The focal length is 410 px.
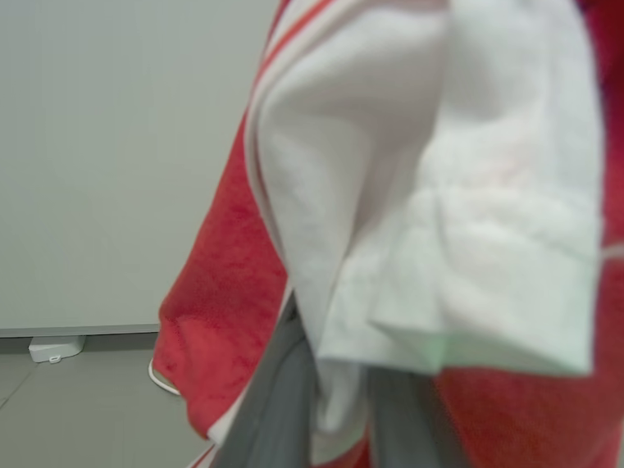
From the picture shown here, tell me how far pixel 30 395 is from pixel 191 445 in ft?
1.135

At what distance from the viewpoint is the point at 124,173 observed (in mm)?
677

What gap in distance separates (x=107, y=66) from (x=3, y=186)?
27.7 cm

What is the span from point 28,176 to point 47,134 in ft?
0.281

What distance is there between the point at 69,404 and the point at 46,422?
0.141 feet

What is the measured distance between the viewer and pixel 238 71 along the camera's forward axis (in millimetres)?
608

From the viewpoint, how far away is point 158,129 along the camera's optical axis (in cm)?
64.6

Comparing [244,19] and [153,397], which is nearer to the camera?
[244,19]

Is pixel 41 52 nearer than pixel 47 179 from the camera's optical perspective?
Yes

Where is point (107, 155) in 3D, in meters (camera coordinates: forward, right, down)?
(0.665, -0.325, -0.125)

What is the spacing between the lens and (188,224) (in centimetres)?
71.6

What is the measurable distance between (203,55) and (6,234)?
47.1 cm

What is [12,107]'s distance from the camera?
633 mm

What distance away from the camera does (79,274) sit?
0.763 meters

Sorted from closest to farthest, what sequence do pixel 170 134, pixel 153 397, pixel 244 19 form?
pixel 244 19 → pixel 170 134 → pixel 153 397

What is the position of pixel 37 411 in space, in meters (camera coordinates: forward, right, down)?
(0.726, -0.484, 0.314)

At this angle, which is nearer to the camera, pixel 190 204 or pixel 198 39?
pixel 198 39

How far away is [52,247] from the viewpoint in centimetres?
73.8

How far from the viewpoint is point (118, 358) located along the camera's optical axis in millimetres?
839

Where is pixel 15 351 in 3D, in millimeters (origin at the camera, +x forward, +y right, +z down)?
(876, -624, 248)

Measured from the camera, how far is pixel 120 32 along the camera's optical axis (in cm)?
58.6

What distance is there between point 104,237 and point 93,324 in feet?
0.668

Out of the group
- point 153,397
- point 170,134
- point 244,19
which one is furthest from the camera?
point 153,397
